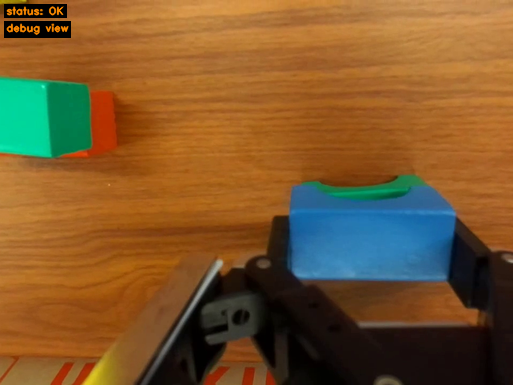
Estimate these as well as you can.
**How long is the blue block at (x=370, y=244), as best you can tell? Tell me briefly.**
close to 63 millimeters

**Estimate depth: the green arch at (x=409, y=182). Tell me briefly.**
About 189 millimeters.

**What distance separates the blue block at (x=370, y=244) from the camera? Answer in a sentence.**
I'd say 150 millimeters.

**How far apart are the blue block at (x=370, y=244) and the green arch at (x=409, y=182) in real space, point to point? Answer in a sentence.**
I get 53 millimeters.

